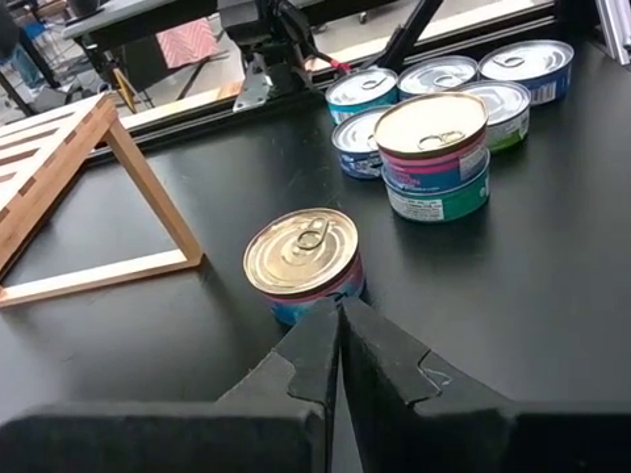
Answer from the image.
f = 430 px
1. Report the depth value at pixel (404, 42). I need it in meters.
Around 0.534 m
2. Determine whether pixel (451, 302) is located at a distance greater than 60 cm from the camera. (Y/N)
N
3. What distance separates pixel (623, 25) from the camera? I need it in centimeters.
Around 44.8 cm
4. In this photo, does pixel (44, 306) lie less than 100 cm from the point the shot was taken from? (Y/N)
Y
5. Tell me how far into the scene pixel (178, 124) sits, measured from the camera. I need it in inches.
Around 26.5 in
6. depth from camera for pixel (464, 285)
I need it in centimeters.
Around 29.9 cm
